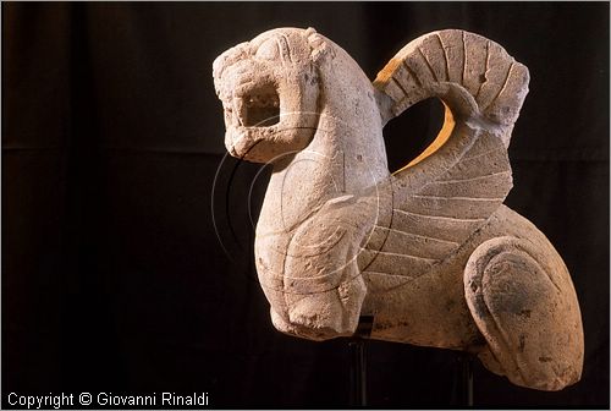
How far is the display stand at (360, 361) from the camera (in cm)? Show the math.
Edge pixels: (349, 361), (473, 361)
Real size ≈ 27.9 cm
Apparent size = 473 − 349 = 124 px
Focal length ≈ 870 px
Depth = focal length × real size ÷ apparent size = 870 × 27.9 ÷ 124 = 195.8 cm
